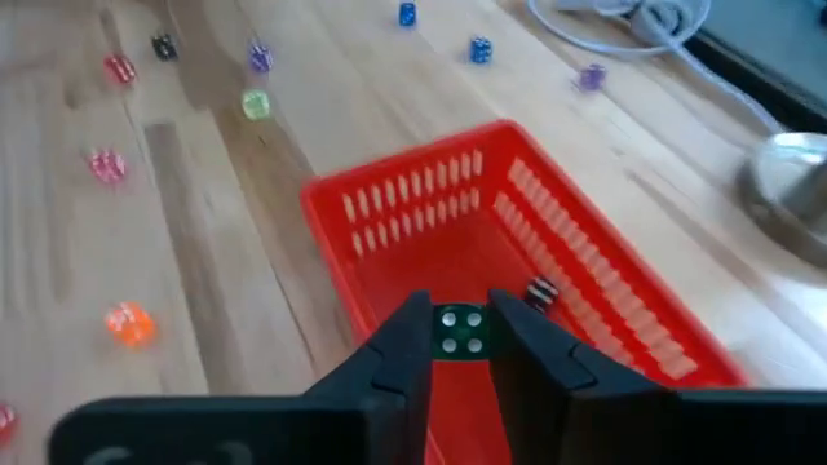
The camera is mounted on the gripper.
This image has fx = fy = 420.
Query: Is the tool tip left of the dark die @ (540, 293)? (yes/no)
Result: Yes
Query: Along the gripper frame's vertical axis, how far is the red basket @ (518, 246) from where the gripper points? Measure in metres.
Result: Down: 0.03 m
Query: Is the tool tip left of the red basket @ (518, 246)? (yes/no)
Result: Yes
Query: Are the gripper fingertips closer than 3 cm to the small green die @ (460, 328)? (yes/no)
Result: Yes
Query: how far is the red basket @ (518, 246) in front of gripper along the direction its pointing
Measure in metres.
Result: Roughly 0.11 m
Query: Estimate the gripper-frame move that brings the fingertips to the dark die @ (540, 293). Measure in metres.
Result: Right: 0.05 m / down: 0.04 m / forward: 0.08 m
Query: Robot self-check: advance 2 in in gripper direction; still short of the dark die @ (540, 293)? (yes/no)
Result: Yes
